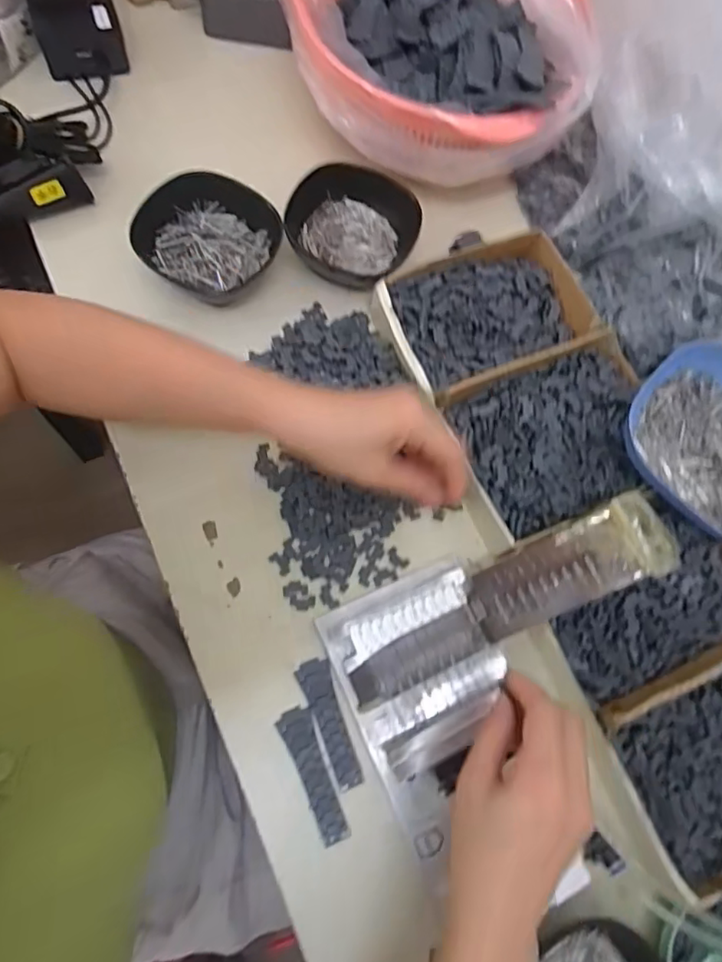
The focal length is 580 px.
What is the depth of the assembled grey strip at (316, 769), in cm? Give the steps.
Edges: (288, 710), (342, 841)
Real size ≈ 9.4 cm
Apparent size = sqrt((342 - 288)^2 + (841 - 710)^2) = 142 px
Depth = focal length * real size / apparent size = 580 * 9.4 / 142 = 38.4 cm
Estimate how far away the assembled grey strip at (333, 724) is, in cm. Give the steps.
Edges: (307, 661), (356, 786)
Real size ≈ 9.3 cm
Apparent size = sqrt((356 - 307)^2 + (786 - 661)^2) = 134 px
Depth = focal length * real size / apparent size = 580 * 9.3 / 134 = 40.3 cm
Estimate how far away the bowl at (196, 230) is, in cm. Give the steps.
Edges: (147, 198), (266, 270)
Real size ≈ 11.6 cm
Apparent size = sqrt((266 - 147)^2 + (270 - 198)^2) = 139 px
Depth = focal length * real size / apparent size = 580 * 11.6 / 139 = 48.4 cm
